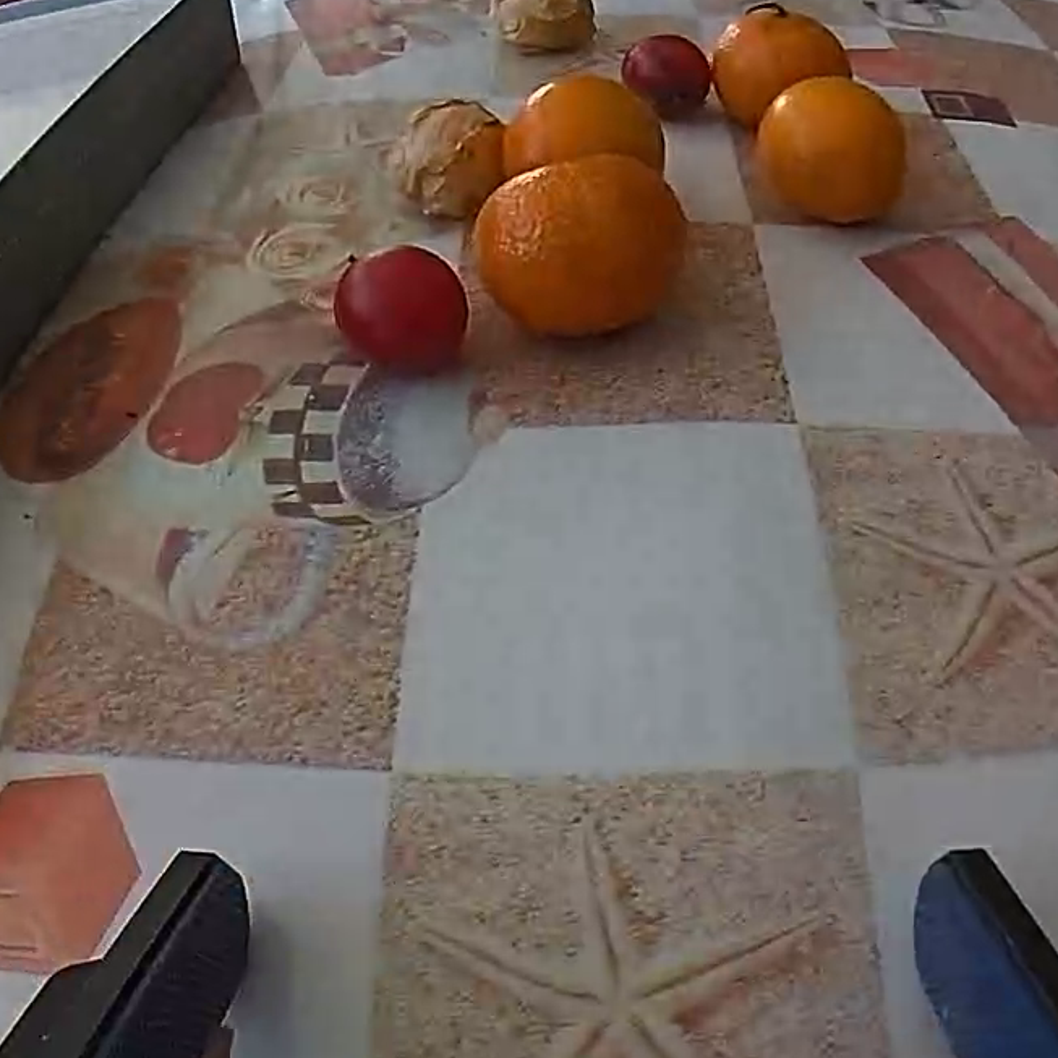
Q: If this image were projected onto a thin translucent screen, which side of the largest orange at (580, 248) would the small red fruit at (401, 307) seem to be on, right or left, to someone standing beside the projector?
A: left
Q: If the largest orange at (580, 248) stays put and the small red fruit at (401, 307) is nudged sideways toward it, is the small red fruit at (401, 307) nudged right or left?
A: right
